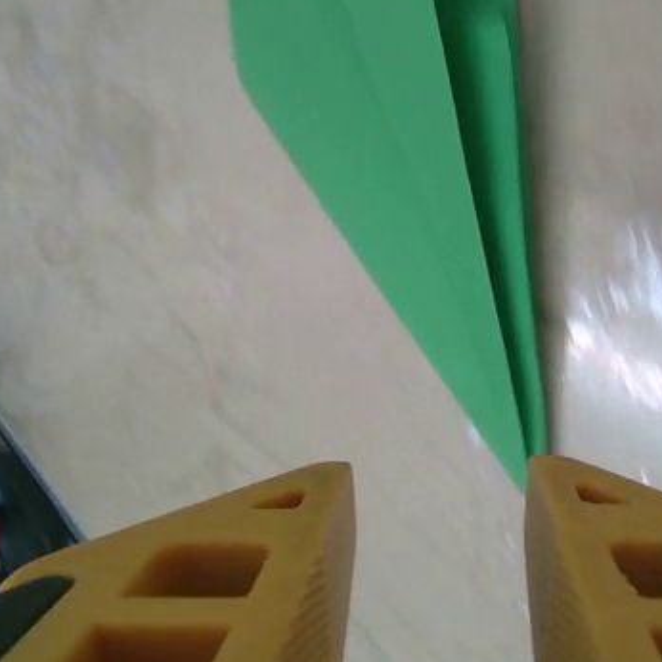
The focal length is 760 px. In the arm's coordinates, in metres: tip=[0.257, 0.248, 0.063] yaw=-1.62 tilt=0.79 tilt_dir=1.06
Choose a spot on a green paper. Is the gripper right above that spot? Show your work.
Green paper: pixel (341, 62)
Going straight down, the gripper lands at: (652, 379)
Gap right in the image: about -0.081 m
Gap up in the image: about 0.059 m
Image right, in the arm's axes = (cos(yaw), sin(yaw)) = (cos(-1.62), sin(-1.62)) = (-0.049, -0.999)
Image up, in the arm's axes = (-sin(yaw), cos(yaw)) = (0.999, -0.049)
Move = gap right * image right + gap up * image up = -0.081 * (-0.049, -0.999) + 0.059 * (0.999, -0.049) = (0.063, 0.078) m
Goal = tip + move = (0.257, 0.248) + (0.063, 0.078) = (0.320, 0.326) m
Distance to move = sqrt(0.063^2 + 0.078^2) = 0.100 m
Lined up (within 0.02 m)? 0.100 >= 0.02, so no
